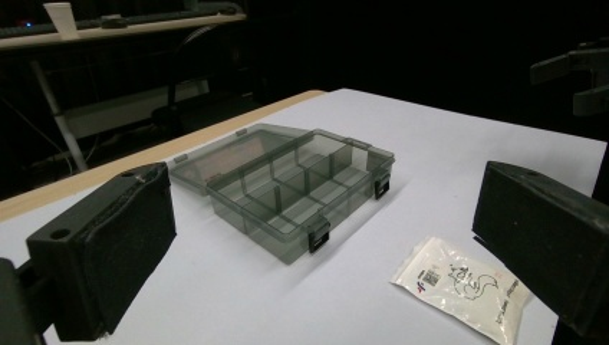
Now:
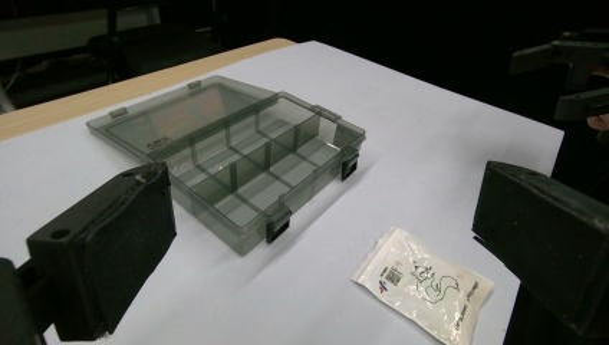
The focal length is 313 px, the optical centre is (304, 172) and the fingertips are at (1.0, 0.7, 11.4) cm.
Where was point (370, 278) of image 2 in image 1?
[408, 280]
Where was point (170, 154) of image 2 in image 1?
[223, 185]
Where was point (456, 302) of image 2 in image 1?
[495, 298]
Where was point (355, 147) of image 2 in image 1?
[385, 168]
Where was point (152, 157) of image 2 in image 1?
[210, 186]
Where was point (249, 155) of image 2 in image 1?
[290, 182]
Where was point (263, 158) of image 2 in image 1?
[303, 185]
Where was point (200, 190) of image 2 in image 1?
[251, 209]
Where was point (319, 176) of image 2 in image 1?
[353, 192]
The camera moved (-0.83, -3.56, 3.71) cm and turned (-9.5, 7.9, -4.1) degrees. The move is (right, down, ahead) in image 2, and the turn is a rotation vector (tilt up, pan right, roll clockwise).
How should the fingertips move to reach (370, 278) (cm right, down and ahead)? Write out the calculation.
In image 1: (408, 280)
Lens distortion: small
With the camera's turn undone = (408, 280) rotated by (9.5, -7.9, 4.1) degrees = (353, 227)
Parallax in y = 227 - 278 = -51 px
Pixels from centre = 227 - 172 = 55 px
Depth = (focal length * move down - pixels from centre * move ahead) / parallax = (313 * (-3.56) - 55 * 3.71) / (-51) = (-1114.28 - 204.05) / (-51) = -1318.33 / (-51) = 25.8 cm
Right of the camera = (x - centre x) * depth / focal length = (370 - 304) * 25.8 / 313 = 5.4 cm
Down from the camera = (y - centre y) * depth / focal length = (278 - 172) * 25.8 / 313 = 8.7 cm
From the fingertips = (right, down, depth) - fingertips = (5.4, 8.7, 25.8) - (1.0, 0.7, 11.4) = (4.4, 8.0, 14.4) cm
Would the fingertips close on that exact spot? no
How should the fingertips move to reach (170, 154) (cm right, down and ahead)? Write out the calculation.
In image 1: (223, 185)
Lens distortion: small
With the camera's turn undone = (223, 185) rotated by (9.5, -7.9, 4.1) degrees = (175, 124)
Parallax in y = 124 - 154 = -30 px
Pixels from centre = 124 - 172 = -48 px
Depth = (focal length * move down - pixels from centre * move ahead) / parallax = (313 * (-3.56) - (-48) * 3.71) / (-30) = (-1114.28 - (-178.08)) / (-30) = -936.2 / (-30) = 31.2 cm
Right of the camera = (x - centre x) * depth / focal length = (170 - 304) * 31.2 / 313 = -13.4 cm
Down from the camera = (y - centre y) * depth / focal length = (154 - 172) * 31.2 / 313 = -1.8 cm
From the fingertips = (right, down, depth) - fingertips = (-13.4, -1.8, 31.2) - (1.0, 0.7, 11.4) = (-14.4, -2.5, 19.8) cm
Would the fingertips close on that exact spot? no
